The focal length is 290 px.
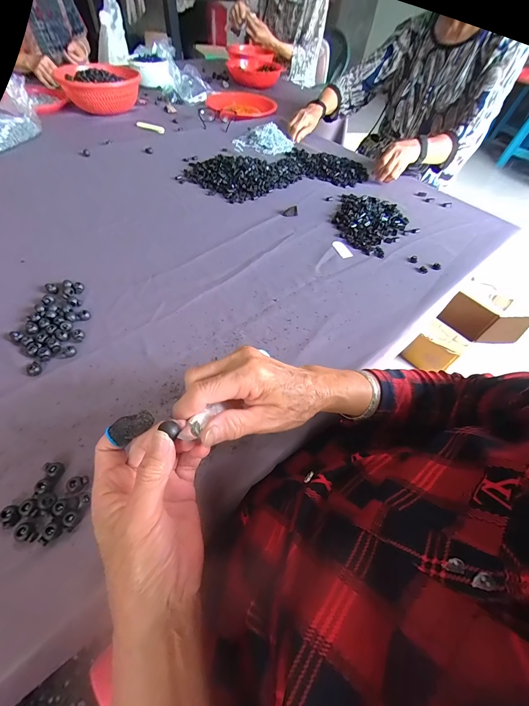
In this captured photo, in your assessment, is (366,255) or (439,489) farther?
(366,255)

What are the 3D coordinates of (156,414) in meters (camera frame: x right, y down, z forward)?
(-0.134, 0.076, 0.366)

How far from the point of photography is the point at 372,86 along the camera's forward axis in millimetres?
1010

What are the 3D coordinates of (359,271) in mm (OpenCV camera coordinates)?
(182, -156, 563)

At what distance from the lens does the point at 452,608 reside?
0.468ft

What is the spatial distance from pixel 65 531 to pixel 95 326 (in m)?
0.266

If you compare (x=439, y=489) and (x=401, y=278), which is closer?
(x=439, y=489)

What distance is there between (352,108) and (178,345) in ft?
3.811

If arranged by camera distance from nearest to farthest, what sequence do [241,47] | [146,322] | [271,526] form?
[271,526] < [146,322] < [241,47]

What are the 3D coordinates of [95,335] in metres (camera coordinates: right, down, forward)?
(-0.244, -0.025, 0.424)

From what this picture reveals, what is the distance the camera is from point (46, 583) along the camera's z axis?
0.264 metres

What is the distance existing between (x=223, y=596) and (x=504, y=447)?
278 mm

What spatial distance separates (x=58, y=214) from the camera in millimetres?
751

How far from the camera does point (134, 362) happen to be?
40.5cm

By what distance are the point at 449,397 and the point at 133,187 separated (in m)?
0.793

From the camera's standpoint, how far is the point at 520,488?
167 mm

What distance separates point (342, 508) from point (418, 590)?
9.3cm

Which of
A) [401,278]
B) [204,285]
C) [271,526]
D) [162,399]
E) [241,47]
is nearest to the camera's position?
[271,526]

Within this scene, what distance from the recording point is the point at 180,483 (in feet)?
0.785

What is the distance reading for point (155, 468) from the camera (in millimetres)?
198

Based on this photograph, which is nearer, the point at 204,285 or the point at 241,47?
the point at 204,285

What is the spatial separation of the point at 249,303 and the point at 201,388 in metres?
0.294

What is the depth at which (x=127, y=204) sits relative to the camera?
721 millimetres
